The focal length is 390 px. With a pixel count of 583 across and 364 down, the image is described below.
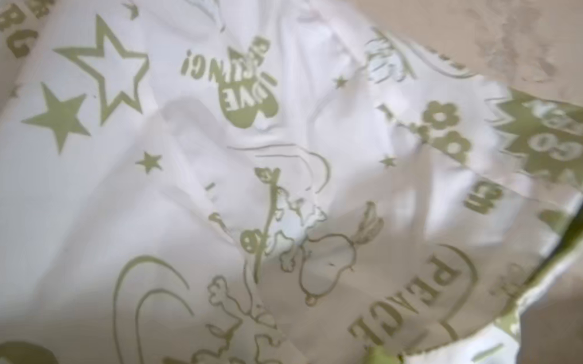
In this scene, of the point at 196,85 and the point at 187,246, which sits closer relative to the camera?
the point at 187,246

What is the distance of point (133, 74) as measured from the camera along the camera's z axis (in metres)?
0.14

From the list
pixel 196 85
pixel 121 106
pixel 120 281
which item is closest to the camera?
pixel 120 281

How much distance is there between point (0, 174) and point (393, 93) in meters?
0.16

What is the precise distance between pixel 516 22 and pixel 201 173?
0.899 feet

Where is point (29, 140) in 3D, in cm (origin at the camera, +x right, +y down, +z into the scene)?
(-7.4, -1.0, 11.7)

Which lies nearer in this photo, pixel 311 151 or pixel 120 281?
pixel 120 281

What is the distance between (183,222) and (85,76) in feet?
0.17

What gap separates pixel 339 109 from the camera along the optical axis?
19.1 cm

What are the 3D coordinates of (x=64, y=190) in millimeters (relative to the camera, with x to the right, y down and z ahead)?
(-66, 3, 119)

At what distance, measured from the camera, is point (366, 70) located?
0.647 ft

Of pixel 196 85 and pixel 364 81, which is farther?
pixel 364 81

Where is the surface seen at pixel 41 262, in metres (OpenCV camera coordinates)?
(-0.069, 0.021, 0.109)

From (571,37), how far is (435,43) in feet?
0.50

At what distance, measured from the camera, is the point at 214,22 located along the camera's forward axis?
17.4 cm

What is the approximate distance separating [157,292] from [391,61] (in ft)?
0.49

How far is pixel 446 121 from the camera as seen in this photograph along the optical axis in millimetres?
188

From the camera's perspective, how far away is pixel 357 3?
0.806 feet

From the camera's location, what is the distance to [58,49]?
12.9cm

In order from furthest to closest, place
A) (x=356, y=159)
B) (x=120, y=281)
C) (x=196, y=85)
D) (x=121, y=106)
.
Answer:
(x=356, y=159) → (x=196, y=85) → (x=121, y=106) → (x=120, y=281)

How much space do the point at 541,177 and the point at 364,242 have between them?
7.9cm

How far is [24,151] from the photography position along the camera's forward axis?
116 millimetres

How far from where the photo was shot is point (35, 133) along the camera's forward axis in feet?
0.39
